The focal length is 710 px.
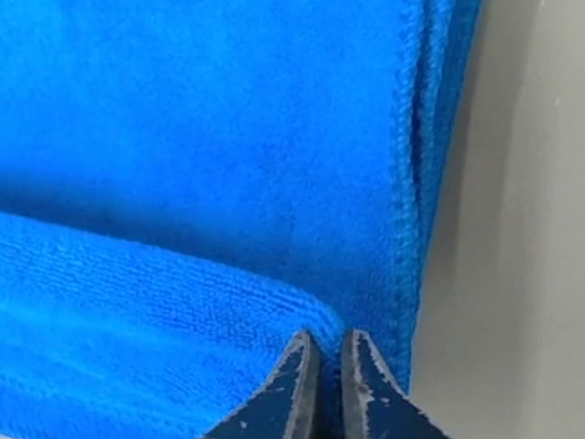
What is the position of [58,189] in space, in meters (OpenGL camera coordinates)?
(-0.067, 0.008, -0.209)

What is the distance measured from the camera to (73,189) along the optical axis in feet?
0.68

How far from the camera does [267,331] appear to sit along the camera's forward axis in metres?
0.15

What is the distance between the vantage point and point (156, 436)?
20.2 centimetres

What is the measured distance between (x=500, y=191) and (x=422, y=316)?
0.04 m

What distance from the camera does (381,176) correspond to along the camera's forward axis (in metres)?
0.17

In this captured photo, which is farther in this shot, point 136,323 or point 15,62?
point 15,62

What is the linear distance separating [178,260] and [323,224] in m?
0.04

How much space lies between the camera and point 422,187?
0.558 feet

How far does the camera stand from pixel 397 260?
0.17m

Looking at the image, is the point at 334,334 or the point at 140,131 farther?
the point at 140,131

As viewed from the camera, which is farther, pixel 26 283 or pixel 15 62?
pixel 15 62

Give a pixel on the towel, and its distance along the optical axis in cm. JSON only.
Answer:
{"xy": [100, 48], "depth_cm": 20.4}

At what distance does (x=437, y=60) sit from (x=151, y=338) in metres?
0.10

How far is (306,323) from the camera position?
5.81 inches

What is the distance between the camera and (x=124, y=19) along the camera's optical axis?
0.20 metres

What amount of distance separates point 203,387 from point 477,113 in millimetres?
97

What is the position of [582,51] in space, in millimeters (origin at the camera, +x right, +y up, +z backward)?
(71, 41, -169)
